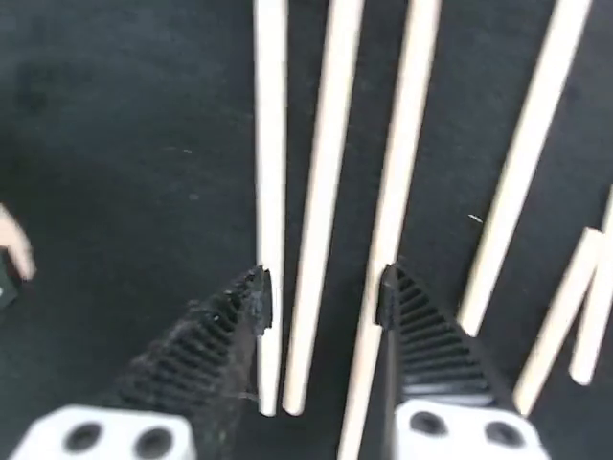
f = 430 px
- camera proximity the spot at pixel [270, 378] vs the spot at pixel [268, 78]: spot at pixel [268, 78]
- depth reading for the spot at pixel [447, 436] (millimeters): 74
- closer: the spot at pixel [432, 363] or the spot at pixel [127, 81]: spot at pixel [432, 363]
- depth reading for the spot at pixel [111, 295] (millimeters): 132
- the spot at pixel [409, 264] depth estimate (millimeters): 136
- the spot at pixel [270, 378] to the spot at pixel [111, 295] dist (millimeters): 56
